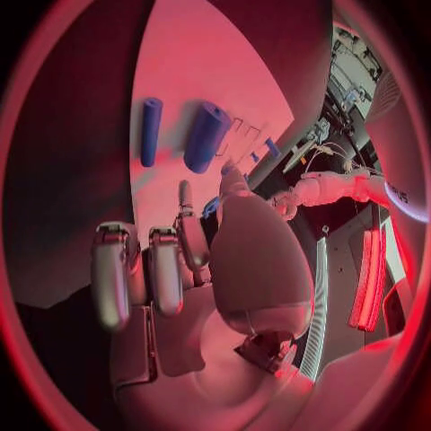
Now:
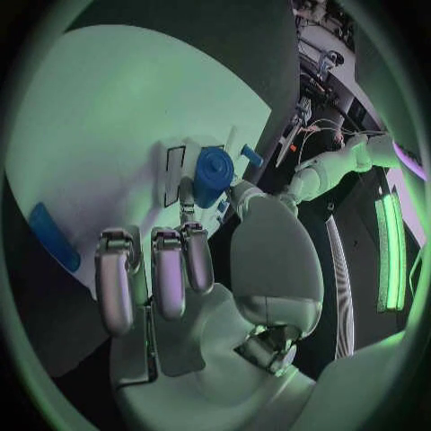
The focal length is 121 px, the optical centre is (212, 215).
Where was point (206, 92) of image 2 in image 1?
[261, 92]
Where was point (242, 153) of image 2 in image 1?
[266, 142]
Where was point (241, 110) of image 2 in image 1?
[274, 111]
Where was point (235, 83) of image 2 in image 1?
[277, 93]
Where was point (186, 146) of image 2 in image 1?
[243, 120]
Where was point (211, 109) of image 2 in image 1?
[260, 103]
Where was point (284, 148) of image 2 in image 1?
[294, 157]
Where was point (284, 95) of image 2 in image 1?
[307, 111]
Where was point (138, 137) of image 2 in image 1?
[222, 99]
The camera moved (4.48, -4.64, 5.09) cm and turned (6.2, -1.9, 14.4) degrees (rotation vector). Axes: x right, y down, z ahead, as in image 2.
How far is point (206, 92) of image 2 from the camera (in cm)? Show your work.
Match in image 1: (261, 92)
Lens distortion: too large to triangulate
Depth ≈ 9.2 cm
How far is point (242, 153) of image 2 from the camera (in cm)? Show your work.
Match in image 1: (266, 142)
Lens distortion: too large to triangulate
Depth ≈ 21.3 cm
